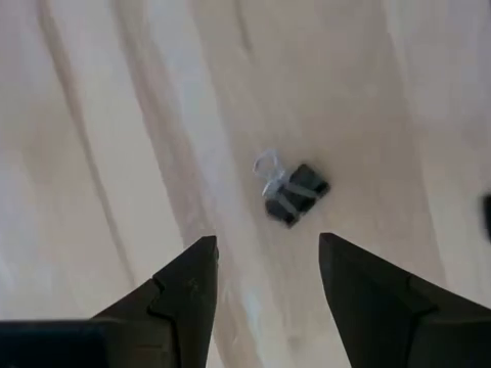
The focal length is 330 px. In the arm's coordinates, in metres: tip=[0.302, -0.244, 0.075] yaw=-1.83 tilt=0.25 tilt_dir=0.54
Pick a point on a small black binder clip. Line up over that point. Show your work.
Small black binder clip: at (294, 192)
Going straight down, the gripper lands at: (278, 200)
Gap right in the picture ≈ 0.008 m
Gap up in the picture ≈ 0.004 m
Picture right, in the arm's axes = (cos(yaw), sin(yaw)) = (cos(-1.83), sin(-1.83)) = (-0.256, -0.967)
Picture up, in the arm's axes = (-sin(yaw), cos(yaw)) = (0.967, -0.256)
Move = gap right × picture right + gap up × picture up = 0.008 × (-0.256, -0.967) + 0.004 × (0.967, -0.256) = (0.002, -0.009) m
New position = tip + move = (0.302, -0.244) + (0.002, -0.009) = (0.304, -0.253) m
Distance to move = √(0.002² + (-0.009)²) = 0.009 m
Lined up already (within 0.02 m)? 0.009 < 0.02, so yes
